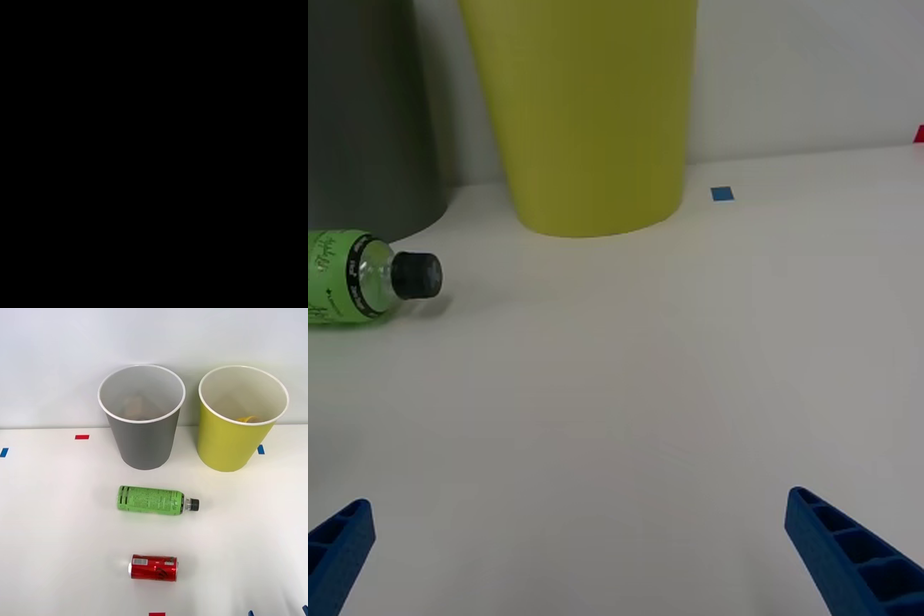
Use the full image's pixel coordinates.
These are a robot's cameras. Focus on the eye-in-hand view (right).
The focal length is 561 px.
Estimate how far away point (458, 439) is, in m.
0.281
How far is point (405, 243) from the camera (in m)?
0.511
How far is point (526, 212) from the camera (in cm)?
49.4
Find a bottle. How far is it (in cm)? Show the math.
Position in the image: (328, 276)
Edge pixels: (342, 229), (342, 325)
Size in pixels = 325 - 229 = 96 px
Actual size ≈ 6.4 cm
Depth = focal length × actual size / size in pixels = 561 × 6.4 / 96 = 37.4 cm
